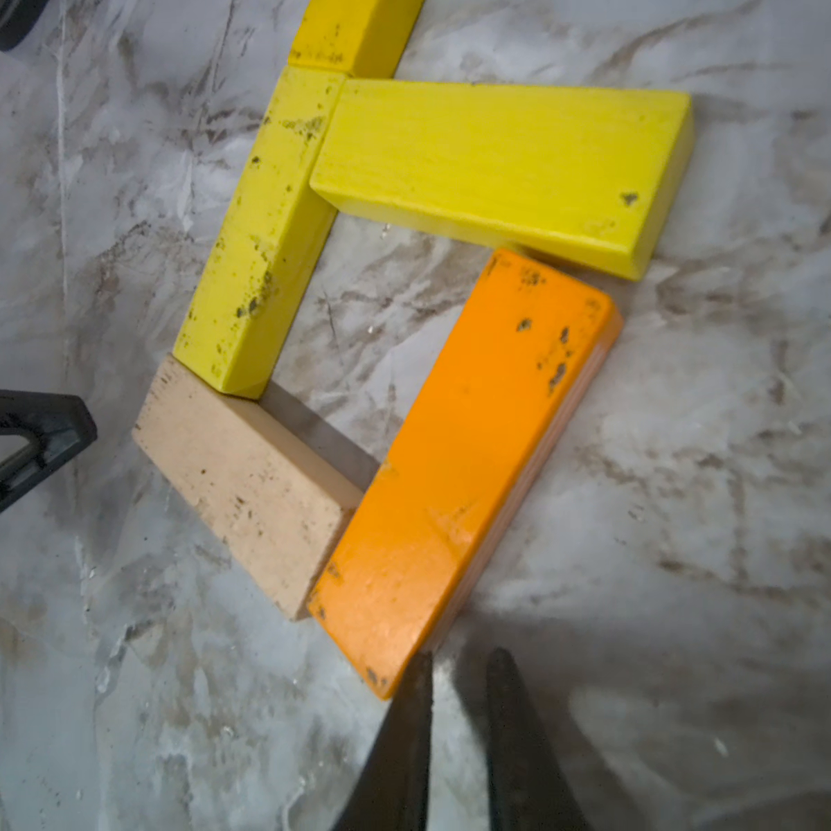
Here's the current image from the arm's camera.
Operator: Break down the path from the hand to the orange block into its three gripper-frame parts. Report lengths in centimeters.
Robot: 0.1 centimetres to the right, 3.8 centimetres up, 1.6 centimetres forward
